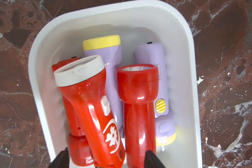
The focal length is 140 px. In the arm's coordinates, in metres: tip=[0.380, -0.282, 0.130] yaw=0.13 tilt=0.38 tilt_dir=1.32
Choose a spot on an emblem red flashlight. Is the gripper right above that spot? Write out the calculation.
Emblem red flashlight: at (91, 108)
Going straight down, the gripper lands at: (99, 125)
Gap right in the image ≈ -0.008 m
Gap up in the image ≈ 0.017 m
Image right, in the arm's axes = (cos(yaw), sin(yaw)) = (cos(0.13), sin(0.13)) = (0.992, 0.130)
Image up, in the arm's axes = (-sin(yaw), cos(yaw)) = (-0.130, 0.992)
Move = gap right · image right + gap up · image up = -0.008 · (0.992, 0.130) + 0.017 · (-0.130, 0.992) = (-0.010, 0.016) m
New position = tip + move = (0.380, -0.282) + (-0.010, 0.016) = (0.370, -0.266) m
Length of the move = √((-0.010)² + 0.016²) = 0.019 m
Lined up (within 0.02 m)? 0.019 < 0.02, so yes
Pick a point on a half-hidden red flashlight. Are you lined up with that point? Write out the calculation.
Half-hidden red flashlight: at (78, 149)
Going straight down, the gripper lands at: (99, 125)
Gap right in the image ≈ -0.021 m
Gap up in the image ≈ -0.040 m
Image right, in the arm's axes = (cos(yaw), sin(yaw)) = (cos(0.13), sin(0.13)) = (0.992, 0.130)
Image up, in the arm's axes = (-sin(yaw), cos(yaw)) = (-0.130, 0.992)
Move = gap right · image right + gap up · image up = -0.021 · (0.992, 0.130) + (-0.040) · (-0.130, 0.992) = (-0.016, -0.042) m
New position = tip + move = (0.380, -0.282) + (-0.016, -0.042) = (0.364, -0.324) m
Length of the move = √((-0.016)² + (-0.042)²) = 0.045 m
Lined up (within 0.02 m)? 0.045 ≥ 0.02, so no
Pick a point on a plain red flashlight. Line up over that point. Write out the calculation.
Plain red flashlight: at (138, 104)
Going straight down, the gripper lands at: (99, 125)
Gap right in the image ≈ 0.041 m
Gap up in the image ≈ 0.017 m
Image right, in the arm's axes = (cos(yaw), sin(yaw)) = (cos(0.13), sin(0.13)) = (0.992, 0.130)
Image up, in the arm's axes = (-sin(yaw), cos(yaw)) = (-0.130, 0.992)
Move = gap right · image right + gap up · image up = 0.041 · (0.992, 0.130) + 0.017 · (-0.130, 0.992) = (0.038, 0.022) m
New position = tip + move = (0.380, -0.282) + (0.038, 0.022) = (0.418, -0.260) m
Length of the move = √(0.038² + 0.022²) = 0.044 m
Lined up before the move (within 0.02 m)? 0.044 ≥ 0.02, so no
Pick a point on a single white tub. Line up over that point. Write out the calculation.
Single white tub: at (124, 5)
Going straight down, the gripper lands at: (99, 125)
Gap right in the image ≈ 0.024 m
Gap up in the image ≈ 0.107 m
Image right, in the arm's axes = (cos(yaw), sin(yaw)) = (cos(0.13), sin(0.13)) = (0.992, 0.130)
Image up, in the arm's axes = (-sin(yaw), cos(yaw)) = (-0.130, 0.992)
Move = gap right · image right + gap up · image up = 0.024 · (0.992, 0.130) + 0.107 · (-0.130, 0.992) = (0.010, 0.109) m
New position = tip + move = (0.380, -0.282) + (0.010, 0.109) = (0.390, -0.173) m
Length of the move = √(0.010² + 0.109²) = 0.109 m
Lined up before the move (within 0.02 m)? 0.109 ≥ 0.02, so no
